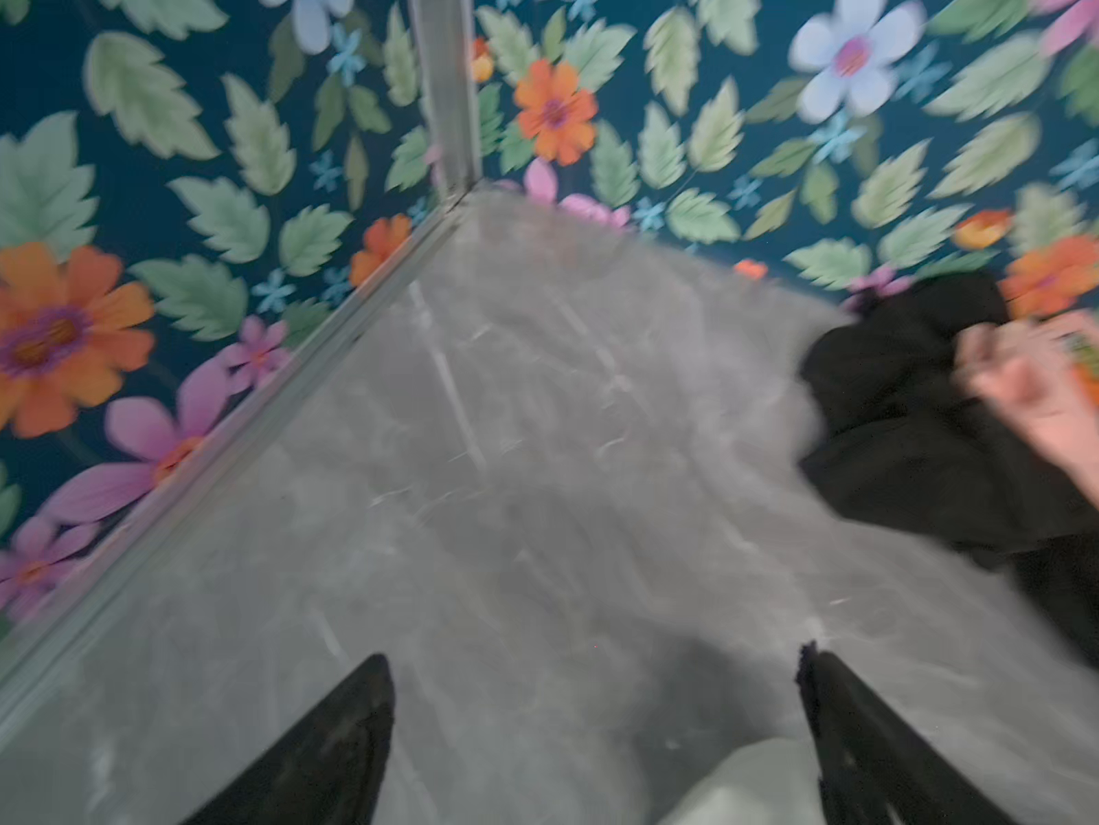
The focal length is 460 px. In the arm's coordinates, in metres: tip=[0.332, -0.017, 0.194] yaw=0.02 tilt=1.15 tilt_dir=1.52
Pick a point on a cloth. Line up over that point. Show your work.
Cloth: at (1078, 390)
Going straight down, the gripper lands at: (548, 759)
Error right in the image: about 0.349 m
Error up in the image: about 0.192 m
Image right, in the arm's axes = (cos(yaw), sin(yaw)) = (cos(0.02), sin(0.02)) = (1.000, 0.020)
Image up, in the arm's axes = (-sin(yaw), cos(yaw)) = (-0.020, 1.000)
Move = error right * image right + error up * image up = 0.349 * (1.000, 0.020) + 0.192 * (-0.020, 1.000) = (0.345, 0.199) m
New position = tip + move = (0.332, -0.017) + (0.345, 0.199) = (0.677, 0.182) m
Distance to move = sqrt(0.345^2 + 0.199^2) = 0.398 m
Lined up to begin with (within 0.02 m)? 0.398 >= 0.02, so no
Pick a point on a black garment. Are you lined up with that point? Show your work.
Black garment: at (918, 462)
Going straight down, the gripper lands at: (548, 759)
Error right in the image: about 0.234 m
Error up in the image: about 0.151 m
Image right, in the arm's axes = (cos(yaw), sin(yaw)) = (cos(0.02), sin(0.02)) = (1.000, 0.020)
Image up, in the arm's axes = (-sin(yaw), cos(yaw)) = (-0.020, 1.000)
Move = error right * image right + error up * image up = 0.234 * (1.000, 0.020) + 0.151 * (-0.020, 1.000) = (0.231, 0.156) m
New position = tip + move = (0.332, -0.017) + (0.231, 0.156) = (0.563, 0.139) m
Distance to move = sqrt(0.231^2 + 0.156^2) = 0.279 m
Lined up (within 0.02 m)? 0.279 >= 0.02, so no
